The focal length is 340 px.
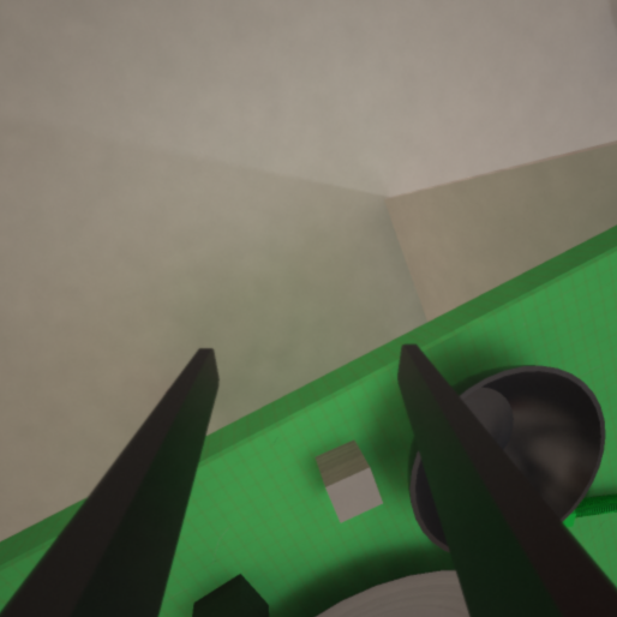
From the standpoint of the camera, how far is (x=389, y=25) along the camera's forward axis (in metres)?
1.001

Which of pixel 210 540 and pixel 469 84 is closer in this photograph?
pixel 210 540

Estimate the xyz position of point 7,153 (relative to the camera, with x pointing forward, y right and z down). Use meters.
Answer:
(0.883, -0.774, -0.398)

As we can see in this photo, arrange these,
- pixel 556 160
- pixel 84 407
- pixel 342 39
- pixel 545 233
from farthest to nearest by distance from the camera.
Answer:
pixel 84 407, pixel 342 39, pixel 545 233, pixel 556 160

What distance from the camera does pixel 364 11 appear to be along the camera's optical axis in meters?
0.981

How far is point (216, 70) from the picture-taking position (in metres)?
0.939

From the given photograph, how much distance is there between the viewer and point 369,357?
225 millimetres

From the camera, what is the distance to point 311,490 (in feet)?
0.697

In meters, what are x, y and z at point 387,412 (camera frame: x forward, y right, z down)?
(0.211, 0.049, 0.065)

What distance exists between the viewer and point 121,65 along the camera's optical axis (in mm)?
895

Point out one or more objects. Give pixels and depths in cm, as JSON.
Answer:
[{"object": "bowl", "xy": [531, 432], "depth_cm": 22.3}, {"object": "cube", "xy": [348, 480], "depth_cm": 18.4}, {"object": "bolt", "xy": [604, 505], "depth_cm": 24.9}]

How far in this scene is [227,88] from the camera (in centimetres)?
95.2

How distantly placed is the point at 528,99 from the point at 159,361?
1442 mm

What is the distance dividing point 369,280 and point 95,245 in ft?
2.717

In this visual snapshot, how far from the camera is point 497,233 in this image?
0.691 meters

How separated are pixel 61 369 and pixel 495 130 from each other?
5.054ft

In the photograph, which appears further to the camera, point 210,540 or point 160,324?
point 160,324

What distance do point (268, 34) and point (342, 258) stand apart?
640mm
